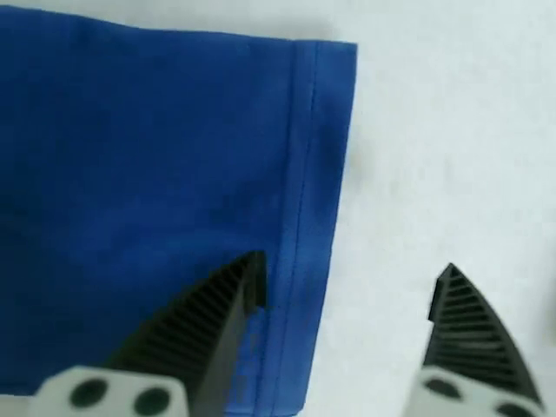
Judge whether the spot at (91, 293) lies more than 9 centimetres away from the camera. Yes or no?
=> Yes.
what depth is the spot at (314, 182) at
No need to be exact. Answer in a sentence.
=> The depth is 14 centimetres.
distance from camera to the spot at (485, 25)? No need to be exact. Tell me briefly.
=> 14 centimetres or so.
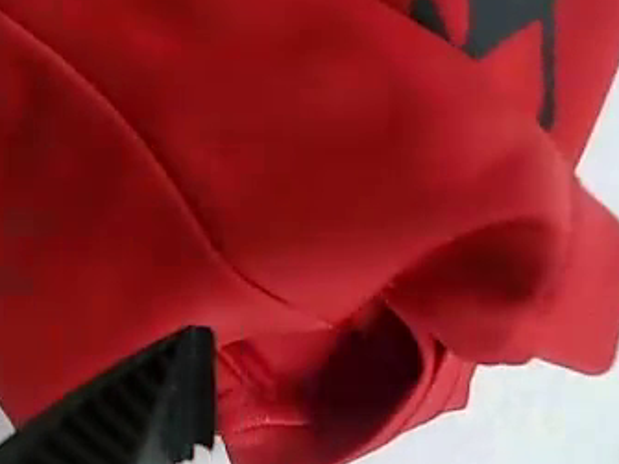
Judge whether the spot at (438, 366) lies more than 30 centimetres away from the camera. Yes or no?
=> No.
what depth is the spot at (614, 206) at
No need to be exact. Answer in a sentence.
=> The depth is 22 centimetres.
distance from camera to the spot at (405, 209)? No need to be exact. Tell me briefly.
=> 15 centimetres or so.
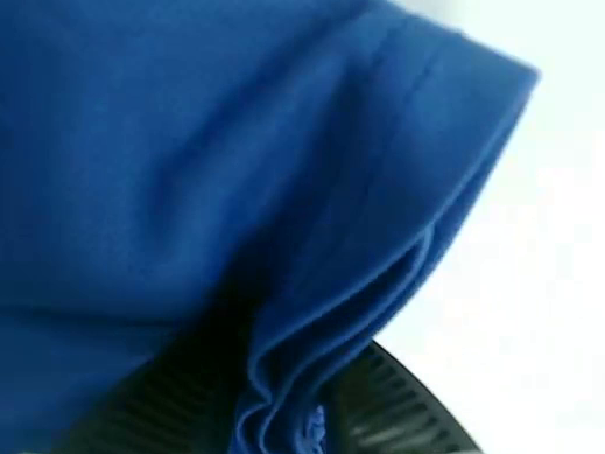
Judge whether the spot at (182, 11) lies more than 4.3 centimetres away from the camera. Yes or no?
=> Yes.
what depth is the spot at (255, 111) at
No need to be exact. Answer in a sentence.
=> The depth is 10 centimetres.
distance from camera to the spot at (588, 55)? No need to be exact. Tell me briefly.
=> 10 centimetres or so.
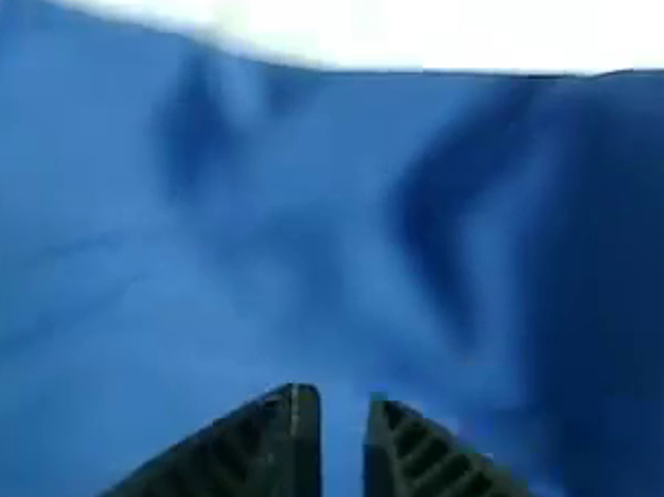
Judge whether the spot at (645, 36) lies more than 69 centimetres away from the camera. Yes or no?
=> No.
what depth is the spot at (367, 3) at
No need to be exact. Answer in a sentence.
=> The depth is 29 centimetres.
distance from camera to the spot at (231, 27)? No need to be exact. Tell me briefly.
=> 27 centimetres or so.
